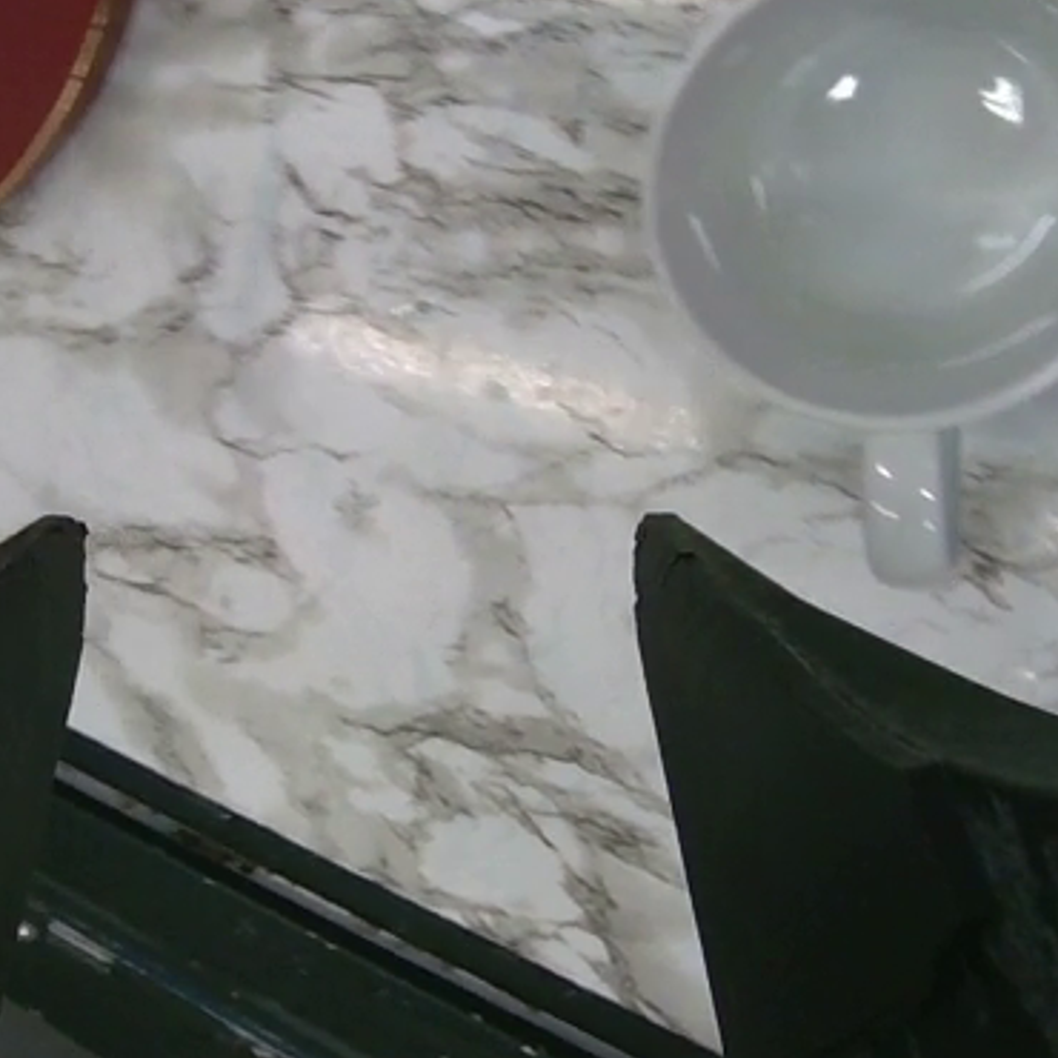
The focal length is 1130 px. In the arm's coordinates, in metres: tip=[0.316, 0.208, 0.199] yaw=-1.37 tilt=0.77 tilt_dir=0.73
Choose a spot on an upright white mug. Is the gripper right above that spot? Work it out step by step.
Upright white mug: at (910, 172)
Spot straight below the gripper: (674, 327)
Offset right in the picture ≈ 0.057 m
Offset up in the picture ≈ 0.043 m
Picture right, in the arm's axes = (cos(yaw), sin(yaw)) = (cos(-1.37), sin(-1.37)) = (0.199, -0.980)
Picture up, in the arm's axes = (-sin(yaw), cos(yaw)) = (0.980, 0.199)
Move = offset right × picture right + offset up × picture up = 0.057 × (0.199, -0.980) + 0.043 × (0.980, 0.199) = (0.053, -0.047) m
Goal = tip + move = (0.316, 0.208) + (0.053, -0.047) = (0.369, 0.161) m
Distance to move = √(0.053² + (-0.047)²) = 0.071 m
Lined up (within 0.02 m)? 0.071 ≥ 0.02, so no
